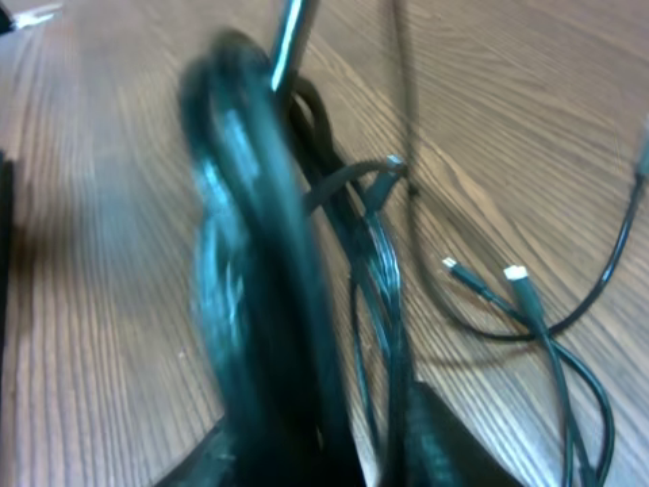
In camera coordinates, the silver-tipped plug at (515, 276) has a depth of 27.4 centimeters.
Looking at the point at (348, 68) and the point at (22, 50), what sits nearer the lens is the point at (348, 68).
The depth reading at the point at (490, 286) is 27.6 centimeters.
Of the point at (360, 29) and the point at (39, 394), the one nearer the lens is the point at (39, 394).
